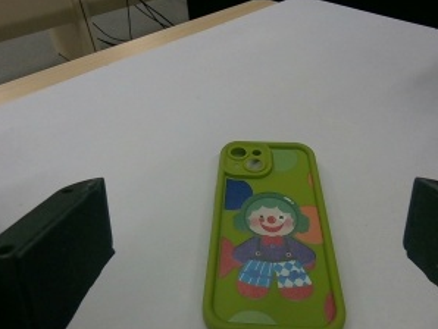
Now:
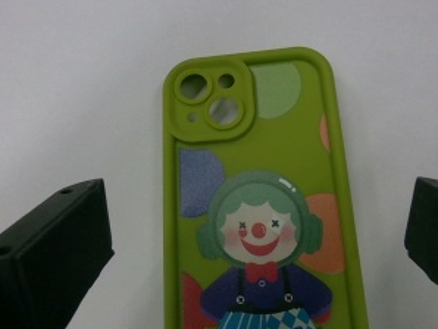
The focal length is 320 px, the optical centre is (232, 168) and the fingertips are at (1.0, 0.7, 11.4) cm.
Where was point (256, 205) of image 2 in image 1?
[270, 207]
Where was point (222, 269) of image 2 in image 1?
[247, 237]
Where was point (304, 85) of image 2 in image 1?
[299, 159]
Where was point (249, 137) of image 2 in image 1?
[268, 178]
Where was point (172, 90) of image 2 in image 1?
[226, 152]
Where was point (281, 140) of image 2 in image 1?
[286, 180]
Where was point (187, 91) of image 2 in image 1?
[234, 154]
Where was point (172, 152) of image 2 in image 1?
[223, 179]
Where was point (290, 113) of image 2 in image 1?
[291, 170]
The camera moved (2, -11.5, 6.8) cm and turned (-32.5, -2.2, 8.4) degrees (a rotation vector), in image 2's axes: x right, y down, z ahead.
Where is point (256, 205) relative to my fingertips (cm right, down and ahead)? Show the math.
Match in image 1: (270, 207)
Lens distortion: small
Without the rotation = (270, 207) rotated by (32.5, 2.2, -8.4) degrees = (279, 7)
Parallax in y = 7 - 205 = -198 px
Pixels from centre = 7 - 168 = -161 px
Depth = (focal length * move down - pixels from centre * move ahead) / parallax = (320 * (-11.5) - (-161) * 6.8) / (-198) = (-3680 - (-1094.8)) / (-198) = -2585.2 / (-198) = 13.1 cm
Right of the camera = (x - centre x) * depth / focal length = (256 - 232) * 13.1 / 320 = 1.0 cm
Down from the camera = (y - centre y) * depth / focal length = (205 - 168) * 13.1 / 320 = 1.5 cm
Offset = (right, down, depth) - fingertips = (1.0, 1.5, 13.1) - (1.0, 0.7, 11.4) = (0.0, 0.8, 1.7) cm
Between the fingers? maybe
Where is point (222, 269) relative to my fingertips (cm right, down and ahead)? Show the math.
Match in image 1: (247, 237)
Lens distortion: small
Without the rotation = (247, 237) rotated by (32.5, 2.2, -8.4) degrees = (257, 46)
Parallax in y = 46 - 269 = -223 px
Pixels from centre = 46 - 168 = -122 px
Depth = (focal length * move down - pixels from centre * move ahead) / parallax = (320 * (-11.5) - (-122) * 6.8) / (-223) = (-3680 - (-829.6)) / (-223) = -2850.4 / (-223) = 12.8 cm
Right of the camera = (x - centre x) * depth / focal length = (222 - 232) * 12.8 / 320 = -0.4 cm
Down from the camera = (y - centre y) * depth / focal length = (269 - 168) * 12.8 / 320 = 4.0 cm
Offset = (right, down, depth) - fingertips = (-0.4, 4.0, 12.8) - (1.0, 0.7, 11.4) = (-1.4, 3.3, 1.4) cm
Between the fingers? no
